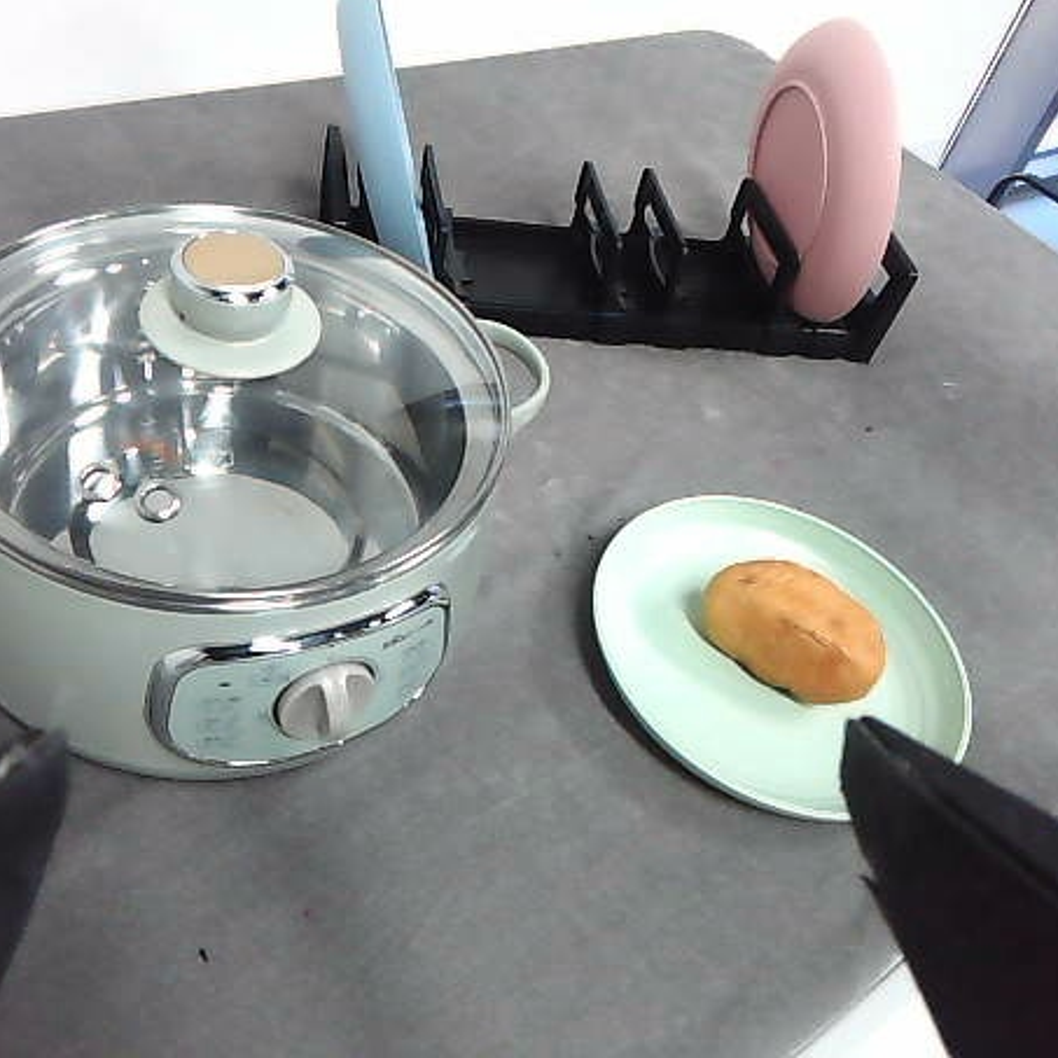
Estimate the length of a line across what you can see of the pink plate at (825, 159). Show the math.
Actual size ≈ 19.2 cm
Edges: (824, 24), (824, 321)
Apparent size = 321 - 24 = 297 px
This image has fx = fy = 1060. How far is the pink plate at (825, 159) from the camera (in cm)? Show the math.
Depth = focal length · actual size / apparent size = 1060 · 19.2 / 297 = 68.5 cm
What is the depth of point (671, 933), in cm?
45.8
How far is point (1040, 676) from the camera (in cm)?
60.8
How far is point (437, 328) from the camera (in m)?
0.509
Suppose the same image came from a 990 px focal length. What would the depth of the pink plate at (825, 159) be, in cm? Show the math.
Depth = focal length · actual size / apparent size = 990 · 19.2 / 297 = 64.0 cm
